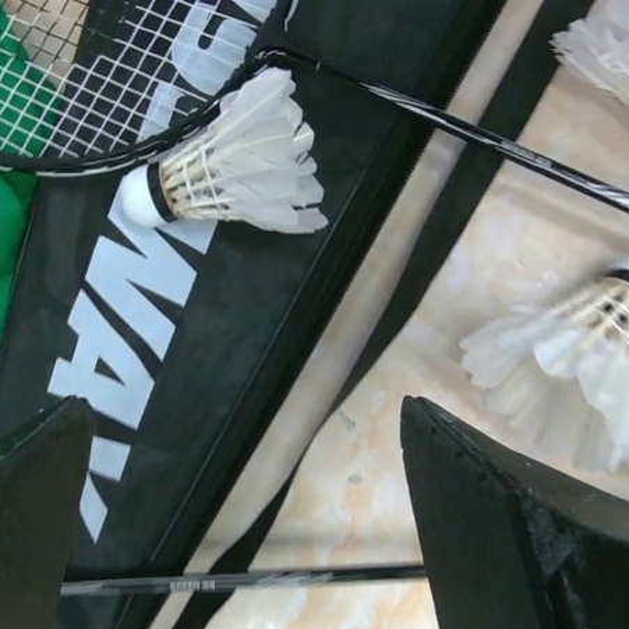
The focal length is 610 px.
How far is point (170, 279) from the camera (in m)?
0.277
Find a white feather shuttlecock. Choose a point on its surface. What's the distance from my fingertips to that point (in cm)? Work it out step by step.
Where the fingertips would meet: at (244, 413), depth ≈ 14.9 cm
White feather shuttlecock: at (236, 175), depth ≈ 23.2 cm
Ahead = object depth − fingertip depth = 23.2 − 14.9 = 8.3 cm
Right of the fingertips ≈ -0.3 cm
Down from the fingertips ≈ -8.1 cm
Total distance = √(ahead² + right² + down²) = √(8.3² + (-0.3)² + (-8.1)²) = 11.6 cm
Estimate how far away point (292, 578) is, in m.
0.249
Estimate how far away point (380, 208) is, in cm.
26.5
